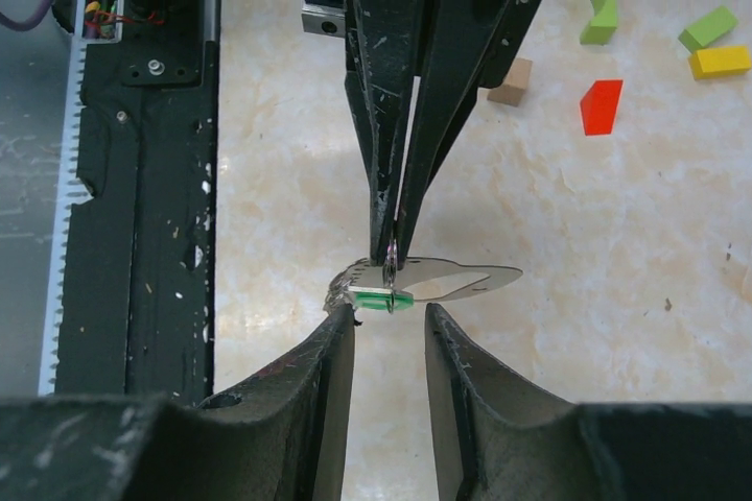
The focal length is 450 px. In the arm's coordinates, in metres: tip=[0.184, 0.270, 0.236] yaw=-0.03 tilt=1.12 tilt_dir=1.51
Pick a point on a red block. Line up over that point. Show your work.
Red block: at (600, 99)
Where the gripper would land: (378, 346)
Gap right in the image ≈ 0.192 m
Gap up in the image ≈ 0.213 m
Image right, in the arm's axes = (cos(yaw), sin(yaw)) = (cos(-0.03), sin(-0.03)) = (1.000, -0.030)
Image up, in the arm's axes = (-sin(yaw), cos(yaw)) = (0.030, 1.000)
Move = gap right × image right + gap up × image up = 0.192 × (1.000, -0.030) + 0.213 × (0.030, 1.000) = (0.198, 0.207) m
Target = tip + move = (0.184, 0.270) + (0.198, 0.207) = (0.382, 0.477) m
Distance to move = √(0.198² + 0.207²) = 0.286 m
Lined up before moving (within 0.02 m)? 0.286 ≥ 0.02, so no
